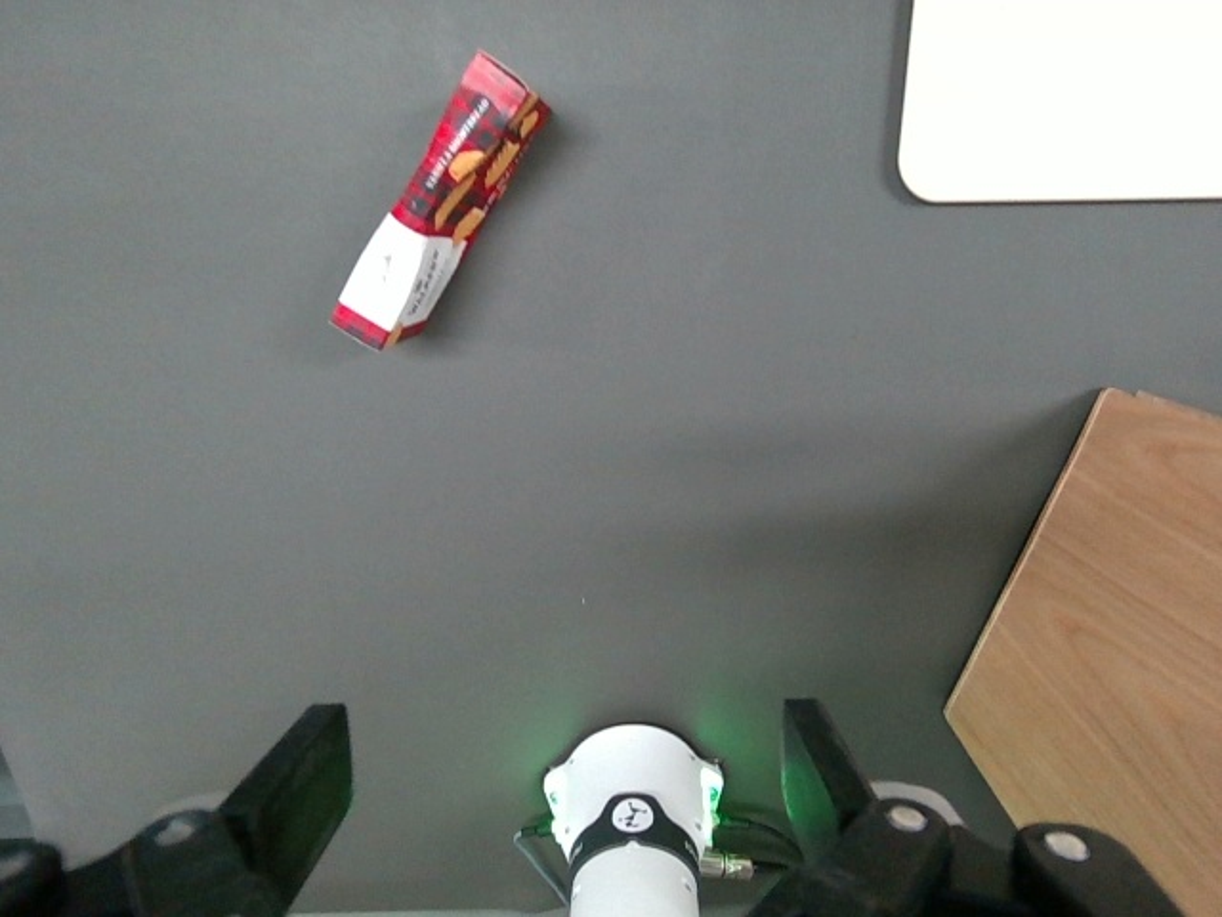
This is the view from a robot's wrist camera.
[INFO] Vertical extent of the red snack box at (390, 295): 10 centimeters
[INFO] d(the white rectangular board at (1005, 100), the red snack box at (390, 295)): 49 centimeters
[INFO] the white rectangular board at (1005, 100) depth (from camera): 56 centimeters
